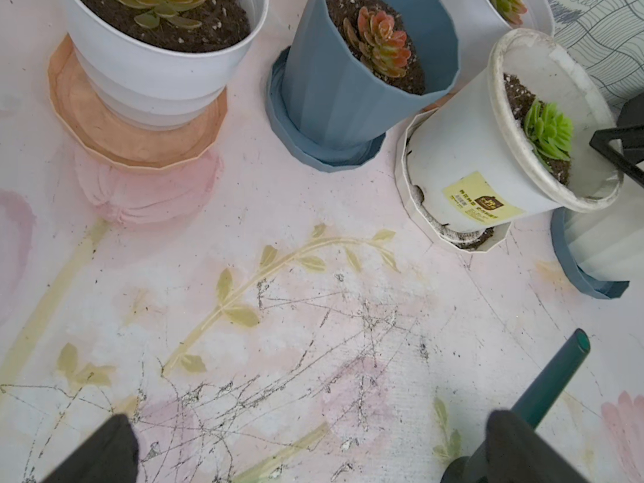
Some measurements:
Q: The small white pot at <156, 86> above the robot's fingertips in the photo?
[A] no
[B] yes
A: B
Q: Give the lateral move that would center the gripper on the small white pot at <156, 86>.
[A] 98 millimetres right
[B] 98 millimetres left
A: B
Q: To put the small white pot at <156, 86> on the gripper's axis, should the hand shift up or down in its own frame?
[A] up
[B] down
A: A
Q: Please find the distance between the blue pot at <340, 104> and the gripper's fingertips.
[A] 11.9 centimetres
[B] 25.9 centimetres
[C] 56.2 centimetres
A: B
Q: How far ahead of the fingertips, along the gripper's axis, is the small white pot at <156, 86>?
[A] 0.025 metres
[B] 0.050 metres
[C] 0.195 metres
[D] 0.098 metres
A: C
